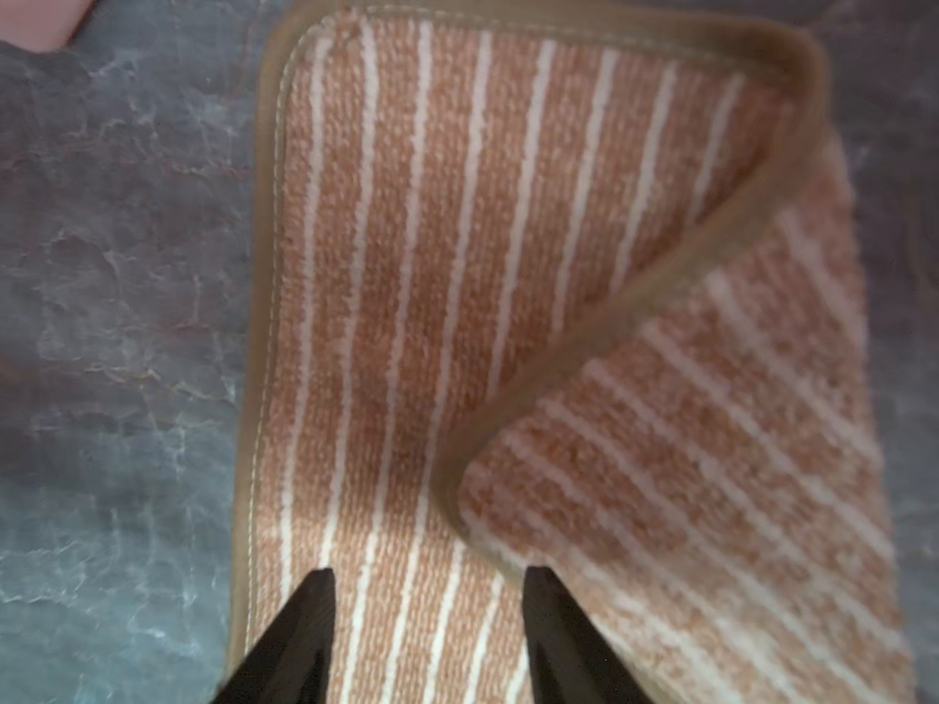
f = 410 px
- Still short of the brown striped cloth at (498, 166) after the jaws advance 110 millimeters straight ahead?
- no
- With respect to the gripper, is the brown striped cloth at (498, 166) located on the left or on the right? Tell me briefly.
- Going by the photo, right.
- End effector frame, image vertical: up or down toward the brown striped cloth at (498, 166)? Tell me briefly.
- Up, in the image.
